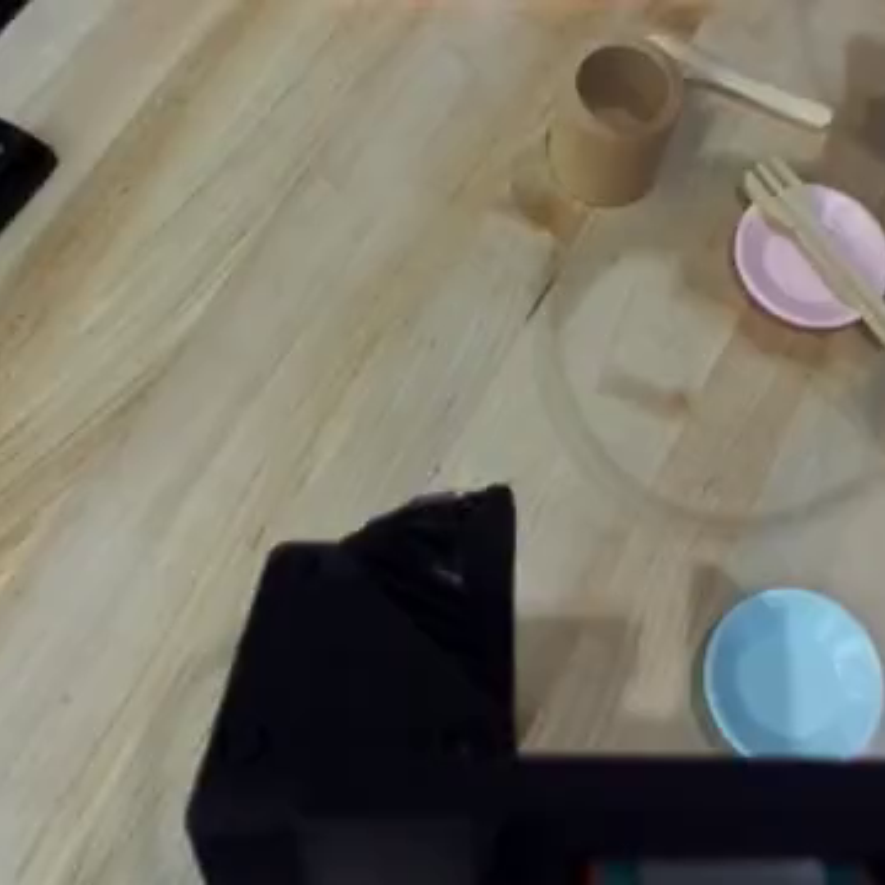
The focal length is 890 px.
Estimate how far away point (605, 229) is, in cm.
45.7
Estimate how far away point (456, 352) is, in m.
0.432
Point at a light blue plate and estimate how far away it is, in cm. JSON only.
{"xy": [792, 674], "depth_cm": 39.6}
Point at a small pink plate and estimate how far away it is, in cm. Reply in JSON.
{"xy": [787, 276], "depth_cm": 45.0}
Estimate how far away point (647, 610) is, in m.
0.403
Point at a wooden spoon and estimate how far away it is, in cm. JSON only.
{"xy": [733, 89], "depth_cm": 48.2}
